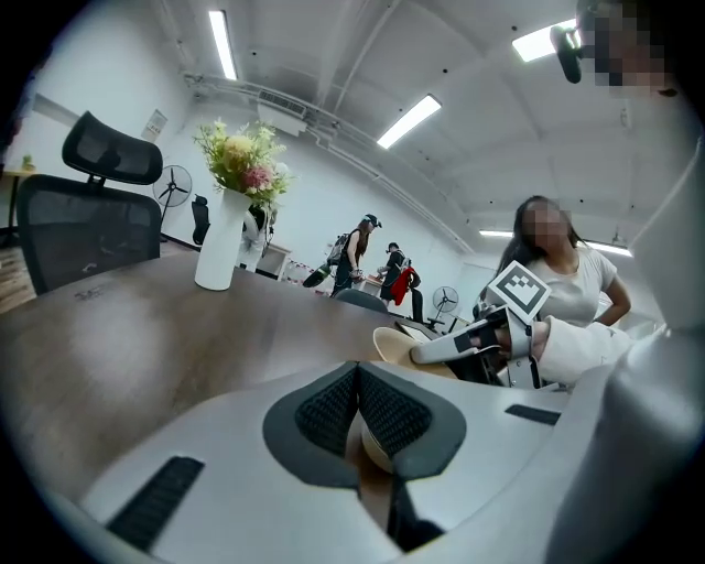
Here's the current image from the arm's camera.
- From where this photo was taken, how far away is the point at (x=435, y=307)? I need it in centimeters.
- That's 454.1 cm.
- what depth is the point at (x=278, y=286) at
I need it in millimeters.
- The point at (x=278, y=286) sits about 563 mm away.
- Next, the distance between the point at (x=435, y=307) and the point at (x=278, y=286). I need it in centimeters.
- Straight line: 485.0 cm.
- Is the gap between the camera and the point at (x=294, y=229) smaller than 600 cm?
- yep
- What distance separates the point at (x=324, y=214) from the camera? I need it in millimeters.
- 3101 mm.
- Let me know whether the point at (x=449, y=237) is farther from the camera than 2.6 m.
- yep
